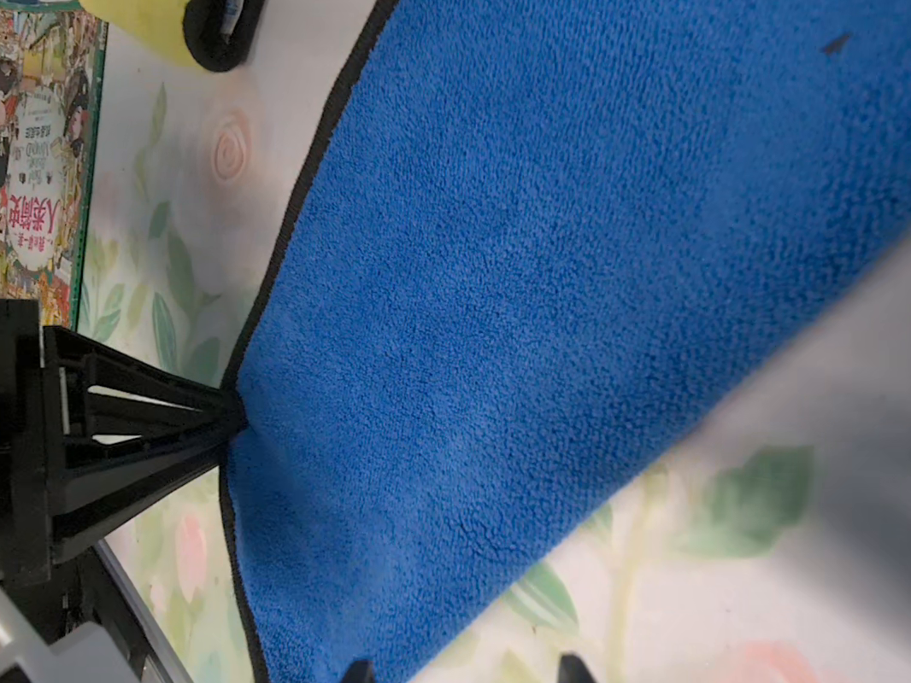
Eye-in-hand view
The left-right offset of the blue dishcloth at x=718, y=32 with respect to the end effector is 6.0 cm right.
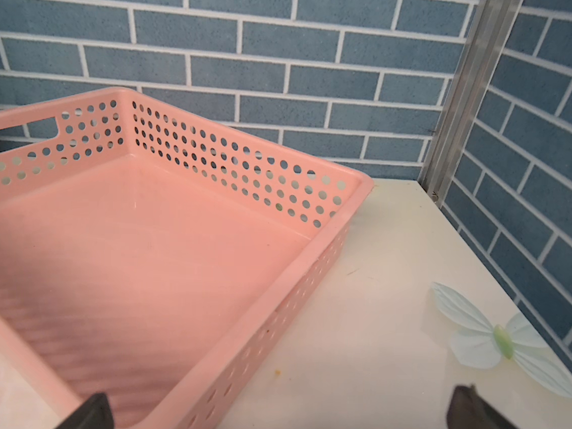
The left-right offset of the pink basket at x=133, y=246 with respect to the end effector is 13.1 cm left.
